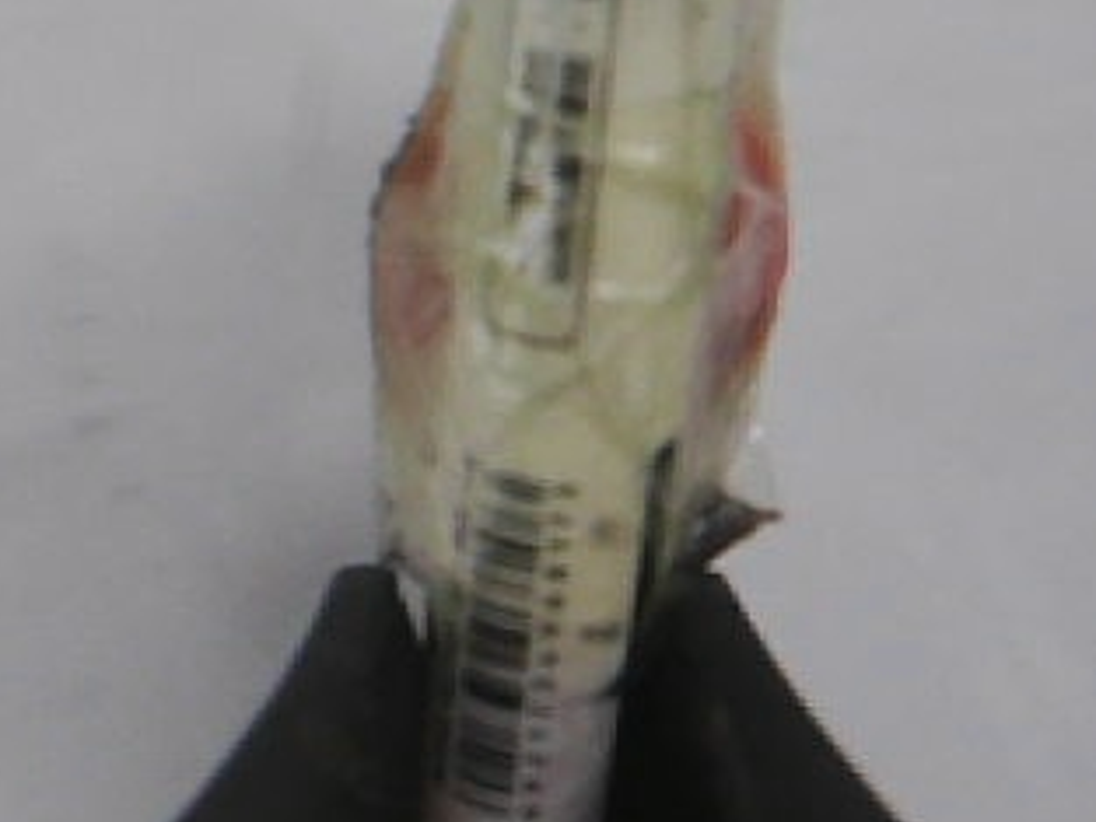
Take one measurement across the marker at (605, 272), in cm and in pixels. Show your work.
True size: about 2.8 cm
Edge pixels: (374, 265), (780, 279)
Size in pixels = sqrt((780 - 374)^2 + (279 - 265)^2) = 406 px
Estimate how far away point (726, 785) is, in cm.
8.6
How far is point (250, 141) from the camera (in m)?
0.18
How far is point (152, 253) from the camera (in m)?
0.17
